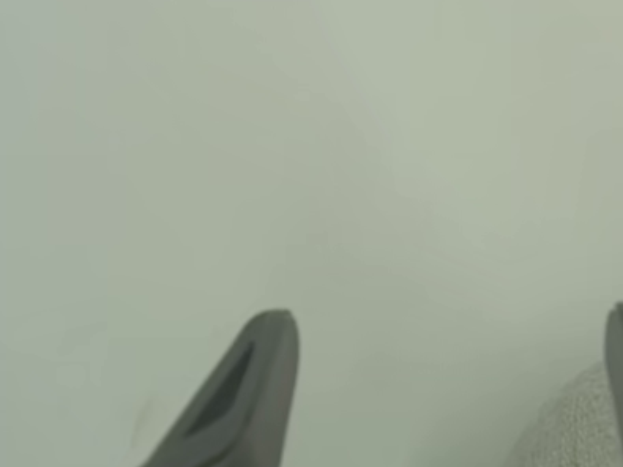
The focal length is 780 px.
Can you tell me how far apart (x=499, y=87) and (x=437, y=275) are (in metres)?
0.100

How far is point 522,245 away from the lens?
377 millimetres

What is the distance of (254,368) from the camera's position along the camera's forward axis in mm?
93

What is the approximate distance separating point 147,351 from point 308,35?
0.650 ft

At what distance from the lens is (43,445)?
488mm

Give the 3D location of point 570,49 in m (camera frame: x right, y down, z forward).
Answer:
(0.112, -0.079, 0.331)

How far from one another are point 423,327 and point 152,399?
16.5cm

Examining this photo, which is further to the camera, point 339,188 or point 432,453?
point 432,453

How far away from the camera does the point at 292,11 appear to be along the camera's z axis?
1.138ft

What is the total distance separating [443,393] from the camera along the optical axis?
0.426 metres

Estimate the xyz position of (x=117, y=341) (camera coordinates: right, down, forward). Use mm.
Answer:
(-104, 60, 443)

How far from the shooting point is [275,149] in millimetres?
376

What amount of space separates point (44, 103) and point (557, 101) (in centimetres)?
23.5

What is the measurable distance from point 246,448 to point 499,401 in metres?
0.363

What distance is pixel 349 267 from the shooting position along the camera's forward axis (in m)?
0.399

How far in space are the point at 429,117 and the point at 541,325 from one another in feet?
0.414

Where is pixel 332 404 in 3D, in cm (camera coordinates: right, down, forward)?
(1.3, 9.7, 44.1)

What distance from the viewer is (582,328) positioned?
392 mm

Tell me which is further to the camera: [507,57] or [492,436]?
[492,436]

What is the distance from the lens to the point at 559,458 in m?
0.242
